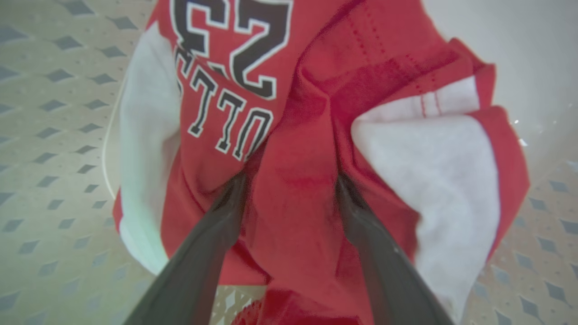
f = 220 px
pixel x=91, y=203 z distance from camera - 0.117 m
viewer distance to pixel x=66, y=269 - 0.098 m
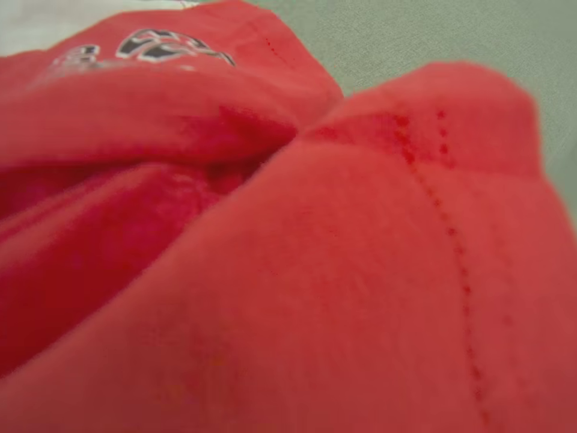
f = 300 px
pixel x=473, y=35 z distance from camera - 0.302 m
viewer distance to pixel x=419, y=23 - 0.299 m
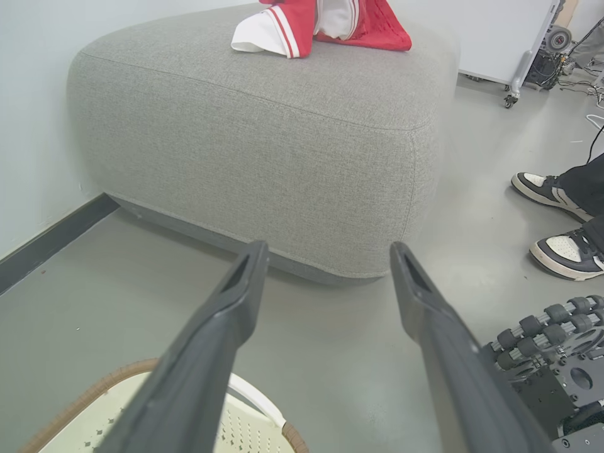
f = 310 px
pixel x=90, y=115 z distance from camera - 0.449 m
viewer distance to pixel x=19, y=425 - 0.365 m
